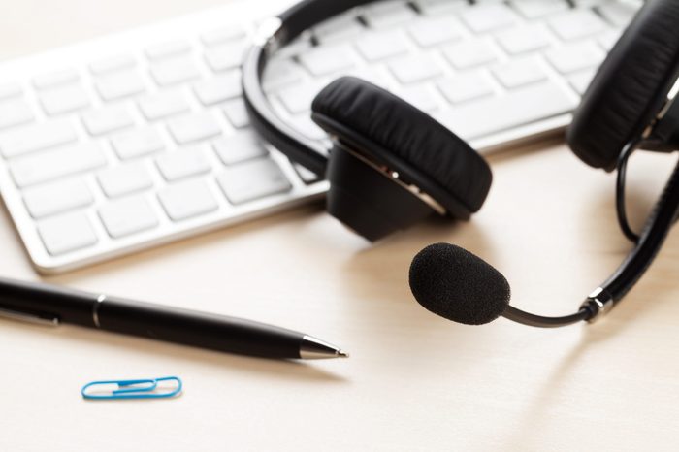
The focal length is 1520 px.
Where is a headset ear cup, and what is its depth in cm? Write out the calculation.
Location: (403, 145)
Edge pixels: (321, 92), (486, 195)
Apparent size = sqrt((486 - 321)**2 + (195 - 92)**2) = 195 px
Actual size ~ 5.7 cm
Distance from the camera = focal length * actual size / apparent size = 1520 * 5.7 / 195 = 44.4 cm
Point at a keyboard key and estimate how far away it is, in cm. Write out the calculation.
Location: (508, 110)
Edge pixels: (444, 124), (574, 96)
Apparent size = sqrt((574 - 444)**2 + (124 - 96)**2) = 133 px
Actual size ~ 4.5 cm
Distance from the camera = focal length * actual size / apparent size = 1520 * 4.5 / 133 = 51.4 cm
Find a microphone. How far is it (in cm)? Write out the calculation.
Location: (471, 290)
Edge pixels: (411, 269), (588, 319)
Apparent size = sqrt((588 - 411)**2 + (319 - 269)**2) = 184 px
Actual size ~ 4.9 cm
Distance from the camera = focal length * actual size / apparent size = 1520 * 4.9 / 184 = 40.5 cm
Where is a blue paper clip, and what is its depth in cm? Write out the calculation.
Location: (130, 389)
Edge pixels: (80, 391), (181, 385)
Apparent size = sqrt((181 - 80)**2 + (391 - 385)**2) = 101 px
Actual size ~ 2.9 cm
Distance from the camera = focal length * actual size / apparent size = 1520 * 2.9 / 101 = 43.6 cm
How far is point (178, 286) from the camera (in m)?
0.465
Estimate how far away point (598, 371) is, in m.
0.441
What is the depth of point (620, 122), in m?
0.459
